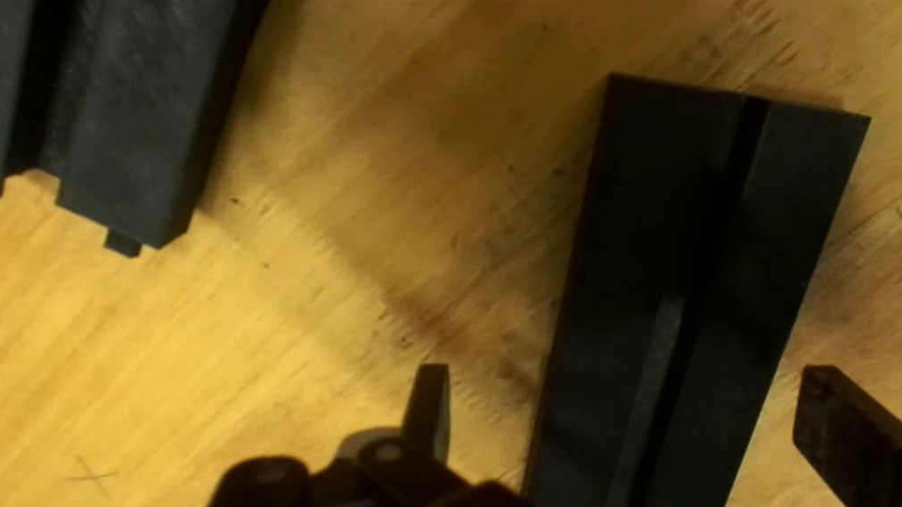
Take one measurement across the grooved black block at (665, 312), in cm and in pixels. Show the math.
Actual size ≈ 6.4 cm
Opposite edges: (565, 291), (786, 339)
Size in pixels = √((786 − 565)² + (339 − 291)²) = 226 px
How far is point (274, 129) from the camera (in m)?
0.177
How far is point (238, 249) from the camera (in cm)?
19.1
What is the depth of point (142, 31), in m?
0.140
